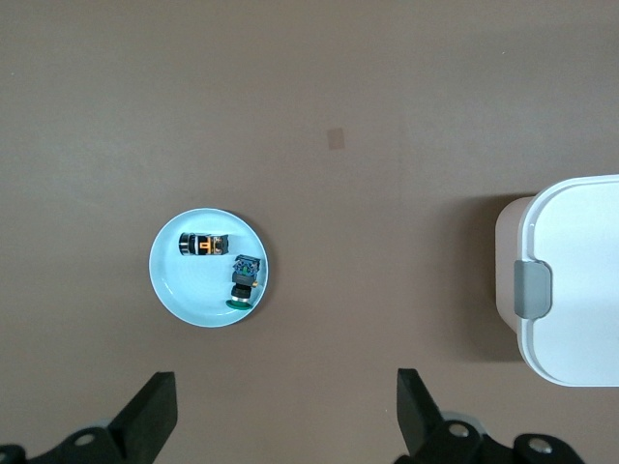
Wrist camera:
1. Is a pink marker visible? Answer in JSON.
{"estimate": false}
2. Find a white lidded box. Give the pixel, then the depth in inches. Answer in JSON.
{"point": [581, 280], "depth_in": 15.9}
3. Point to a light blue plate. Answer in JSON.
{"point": [174, 290]}
